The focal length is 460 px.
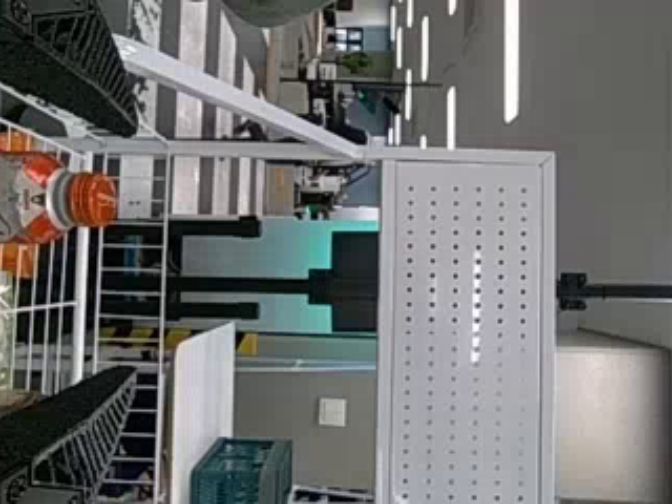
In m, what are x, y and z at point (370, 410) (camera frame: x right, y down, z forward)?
(0.156, 0.724, 2.084)

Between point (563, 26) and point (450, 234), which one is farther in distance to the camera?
point (563, 26)

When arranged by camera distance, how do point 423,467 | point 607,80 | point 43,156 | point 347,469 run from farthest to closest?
point 607,80
point 347,469
point 423,467
point 43,156

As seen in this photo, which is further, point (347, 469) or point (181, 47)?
point (181, 47)

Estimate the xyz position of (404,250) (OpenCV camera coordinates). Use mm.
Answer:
(75, -1, 505)

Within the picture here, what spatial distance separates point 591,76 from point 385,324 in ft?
9.871

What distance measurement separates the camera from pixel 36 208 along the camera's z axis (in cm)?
28.9

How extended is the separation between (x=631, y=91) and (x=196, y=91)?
2801 mm

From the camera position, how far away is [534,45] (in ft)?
11.976

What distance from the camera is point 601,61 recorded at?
273.7 cm

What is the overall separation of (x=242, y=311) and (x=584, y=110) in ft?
8.183

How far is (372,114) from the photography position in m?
7.863

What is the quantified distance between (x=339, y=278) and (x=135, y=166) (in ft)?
3.885

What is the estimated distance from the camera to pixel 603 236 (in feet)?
8.528

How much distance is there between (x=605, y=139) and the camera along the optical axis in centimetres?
263.5

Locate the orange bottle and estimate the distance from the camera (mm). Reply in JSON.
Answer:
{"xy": [7, 196], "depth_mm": 280}

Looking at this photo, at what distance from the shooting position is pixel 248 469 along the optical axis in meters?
1.265

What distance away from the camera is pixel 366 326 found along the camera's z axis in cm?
150.0
